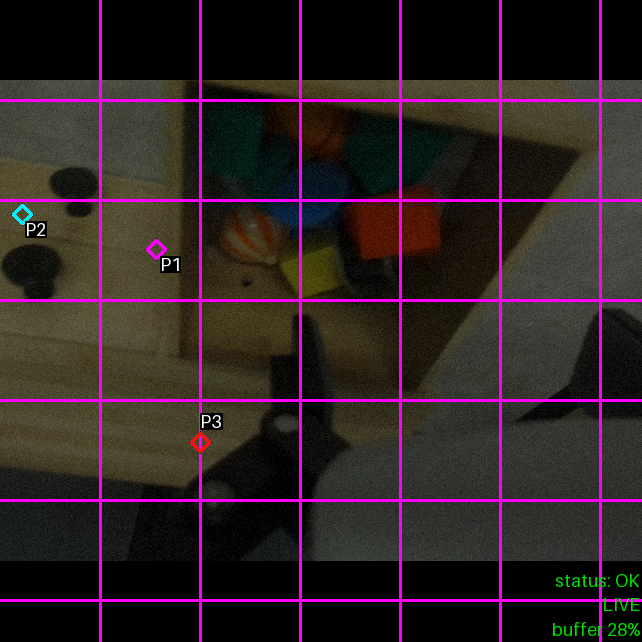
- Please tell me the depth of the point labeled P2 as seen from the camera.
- I'd estimate 0.296 metres.
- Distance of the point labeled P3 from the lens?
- Estimated at 0.344 metres.
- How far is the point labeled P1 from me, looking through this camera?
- It's about 0.315 metres away.
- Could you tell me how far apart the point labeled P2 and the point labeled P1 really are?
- Looks like 0.088 metres.
